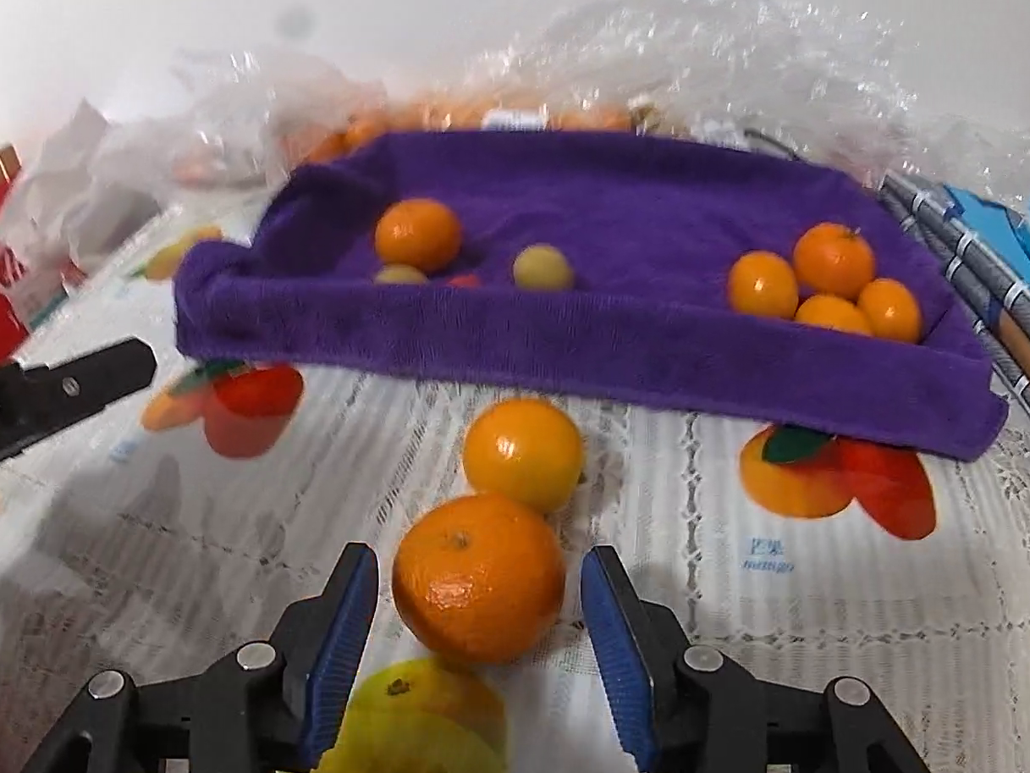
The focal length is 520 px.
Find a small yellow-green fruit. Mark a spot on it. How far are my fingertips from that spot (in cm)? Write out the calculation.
Where the fingertips would meet: at (483, 568), depth ≈ 12.9 cm
Small yellow-green fruit: at (542, 267), depth ≈ 20.5 cm
Forward = object depth - fingertip depth = 20.5 - 12.9 = 7.6 cm
Right of the fingertips ≈ 2.4 cm
Down from the fingertips ≈ -10.1 cm
Straight-line distance = sqrt(forward^2 + right^2 + down^2) = sqrt(7.6^2 + 2.4^2 + (-10.1)^2) = 12.9 cm
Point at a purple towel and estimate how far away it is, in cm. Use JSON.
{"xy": [649, 222], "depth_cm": 26.7}
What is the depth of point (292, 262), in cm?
23.3
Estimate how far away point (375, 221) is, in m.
0.288
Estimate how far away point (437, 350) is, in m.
0.184
